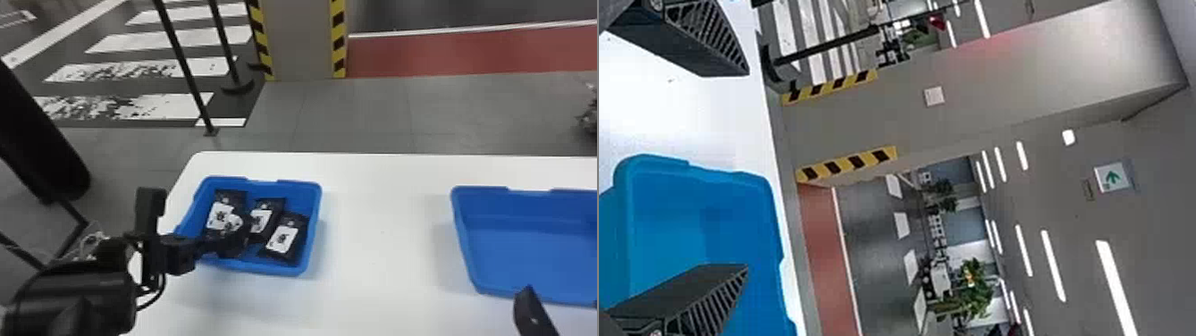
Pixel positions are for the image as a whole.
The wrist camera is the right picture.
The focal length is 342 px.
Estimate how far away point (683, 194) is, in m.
0.389
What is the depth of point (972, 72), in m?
2.440
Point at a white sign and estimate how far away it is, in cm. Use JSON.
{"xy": [1113, 176], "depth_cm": 297.7}
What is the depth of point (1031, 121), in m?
2.353
